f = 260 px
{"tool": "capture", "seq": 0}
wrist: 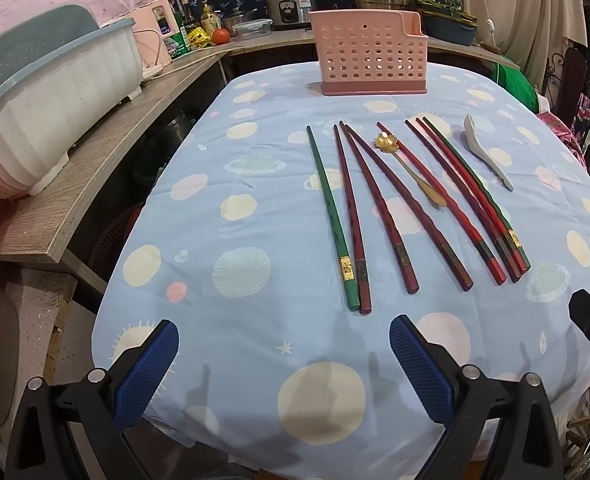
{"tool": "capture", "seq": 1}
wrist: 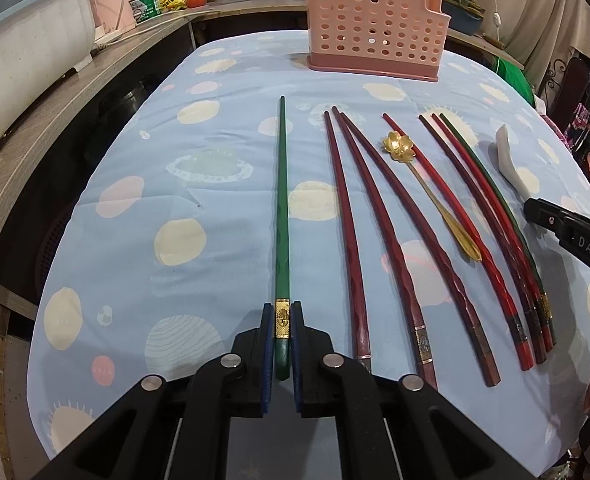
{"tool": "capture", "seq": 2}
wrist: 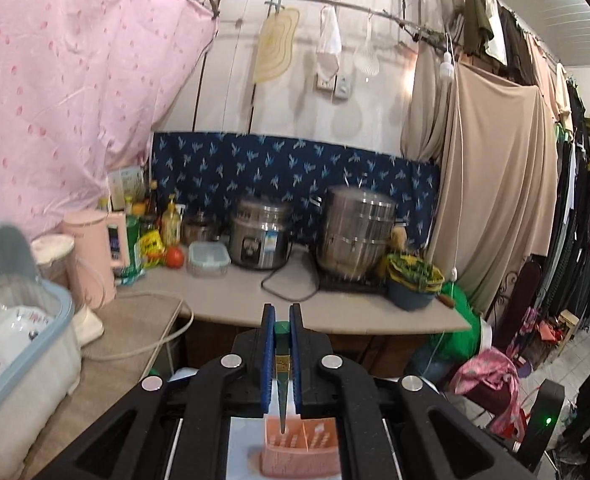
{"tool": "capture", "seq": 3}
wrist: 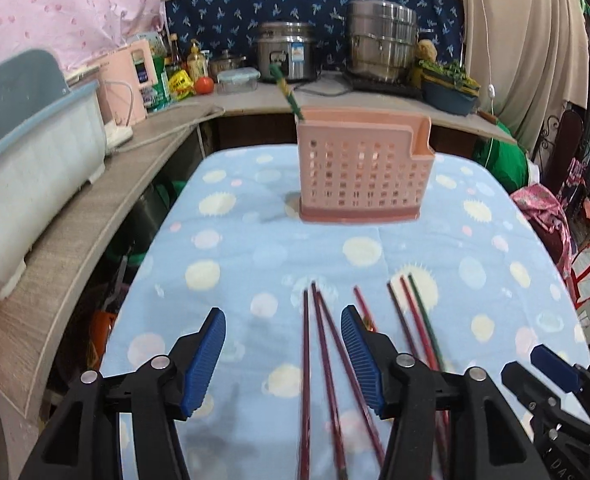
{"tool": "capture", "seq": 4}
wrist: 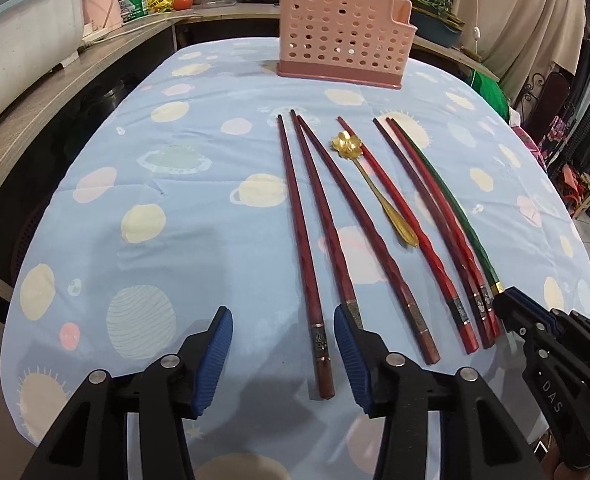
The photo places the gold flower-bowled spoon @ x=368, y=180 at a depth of 0.200 m.
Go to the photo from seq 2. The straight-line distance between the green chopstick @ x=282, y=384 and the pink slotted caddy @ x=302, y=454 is 0.282 m.
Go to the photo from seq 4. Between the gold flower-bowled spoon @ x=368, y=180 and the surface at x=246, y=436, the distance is 0.196 m.
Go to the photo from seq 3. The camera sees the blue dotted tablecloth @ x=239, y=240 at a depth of 0.348 m.
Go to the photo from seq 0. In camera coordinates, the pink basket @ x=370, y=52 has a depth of 0.310 m.
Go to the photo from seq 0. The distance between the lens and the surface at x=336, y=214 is 0.217 m.
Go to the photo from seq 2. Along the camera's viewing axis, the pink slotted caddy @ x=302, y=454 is 0.273 m out.
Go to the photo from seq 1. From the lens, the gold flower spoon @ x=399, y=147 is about 0.185 m away.
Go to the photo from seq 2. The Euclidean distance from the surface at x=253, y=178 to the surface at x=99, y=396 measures 1.050 m.
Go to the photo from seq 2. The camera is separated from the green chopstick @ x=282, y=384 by 0.112 m.
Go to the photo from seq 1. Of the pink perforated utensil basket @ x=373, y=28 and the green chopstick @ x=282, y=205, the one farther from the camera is the pink perforated utensil basket.
